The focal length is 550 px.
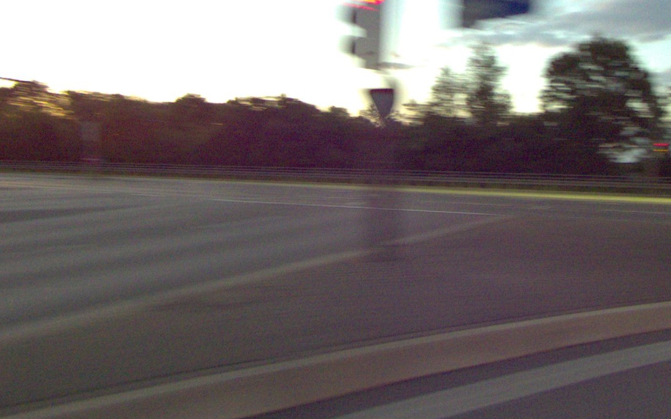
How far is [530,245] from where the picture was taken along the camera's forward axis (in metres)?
8.79

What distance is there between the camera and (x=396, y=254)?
7590 mm

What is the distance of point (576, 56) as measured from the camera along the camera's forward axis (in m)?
41.4

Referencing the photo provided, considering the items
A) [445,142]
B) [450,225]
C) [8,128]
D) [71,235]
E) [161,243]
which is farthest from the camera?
[8,128]

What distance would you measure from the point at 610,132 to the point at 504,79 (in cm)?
1155

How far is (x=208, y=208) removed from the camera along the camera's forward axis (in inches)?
681

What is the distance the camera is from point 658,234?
10351 mm

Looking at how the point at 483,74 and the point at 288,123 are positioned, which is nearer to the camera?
the point at 483,74

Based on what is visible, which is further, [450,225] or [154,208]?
[154,208]

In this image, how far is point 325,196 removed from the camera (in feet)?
75.6

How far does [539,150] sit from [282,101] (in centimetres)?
2583

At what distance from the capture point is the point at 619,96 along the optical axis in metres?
37.2

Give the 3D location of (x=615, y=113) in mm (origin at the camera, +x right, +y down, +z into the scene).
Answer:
(21254, -6957, 40045)

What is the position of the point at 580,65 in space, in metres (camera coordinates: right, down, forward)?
(18.57, -10.48, 39.88)

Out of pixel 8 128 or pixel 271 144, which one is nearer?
pixel 271 144

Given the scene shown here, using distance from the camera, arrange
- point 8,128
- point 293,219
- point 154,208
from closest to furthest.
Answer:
point 293,219 < point 154,208 < point 8,128

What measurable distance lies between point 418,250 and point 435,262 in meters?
1.24

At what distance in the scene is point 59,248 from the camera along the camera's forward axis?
941cm

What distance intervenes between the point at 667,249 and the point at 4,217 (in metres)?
15.0

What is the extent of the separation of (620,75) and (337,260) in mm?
38049

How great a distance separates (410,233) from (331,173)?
123 feet

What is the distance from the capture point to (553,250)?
27.0ft

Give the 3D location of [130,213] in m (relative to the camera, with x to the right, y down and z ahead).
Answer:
(-5.80, 0.08, 15.94)
